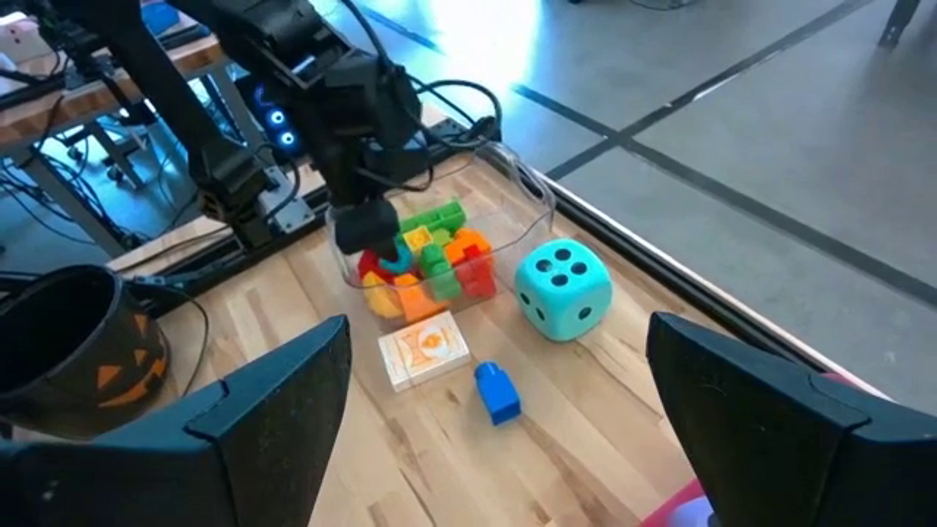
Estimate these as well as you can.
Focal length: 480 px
Would a small rightward shift of the gripper, as seen by the wrist camera, take it away from or toward the light-blue block @ (x=561, y=278)? Answer in JSON.

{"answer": "toward"}

Would the light-blue block @ (x=561, y=278) have a smaller row number than the blue block @ (x=495, y=387) in an image array where row 0 is the top? Answer in JSON.

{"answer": "yes"}

A horizontal line sweeps up the photo from the bottom edge. Which of the light-blue block @ (x=561, y=278) or the blue block @ (x=495, y=387) does it touch first? Answer in JSON.

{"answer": "the blue block"}

Nudging the light-blue block @ (x=561, y=278) sideways with fingers on its left side in the camera's view: away from the gripper or toward the gripper? Answer in JSON.

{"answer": "away from the gripper"}

